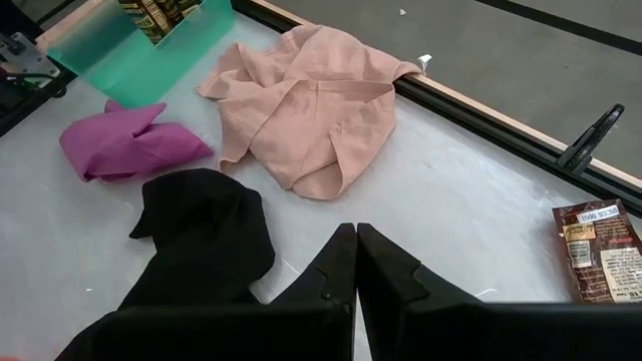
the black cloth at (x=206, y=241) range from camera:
13 in
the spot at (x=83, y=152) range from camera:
16 in
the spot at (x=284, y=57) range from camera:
19 in
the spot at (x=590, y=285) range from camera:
12 in
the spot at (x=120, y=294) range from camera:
15 in
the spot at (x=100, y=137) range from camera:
16 in
